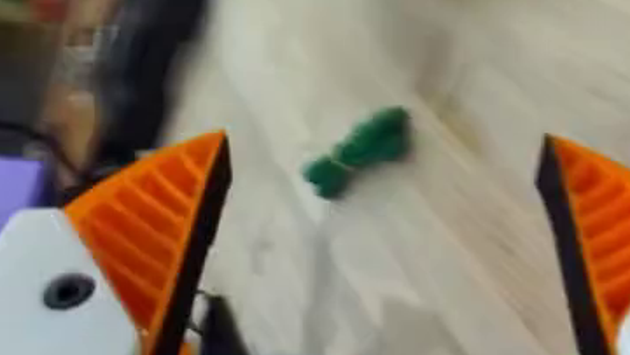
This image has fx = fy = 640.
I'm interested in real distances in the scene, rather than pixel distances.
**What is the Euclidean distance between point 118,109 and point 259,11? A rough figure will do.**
~261 mm

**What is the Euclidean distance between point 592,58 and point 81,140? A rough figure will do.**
~1415 mm

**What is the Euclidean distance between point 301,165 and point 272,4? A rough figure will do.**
~171 mm

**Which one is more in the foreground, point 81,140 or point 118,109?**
point 118,109

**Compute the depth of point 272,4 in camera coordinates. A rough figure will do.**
~590 mm

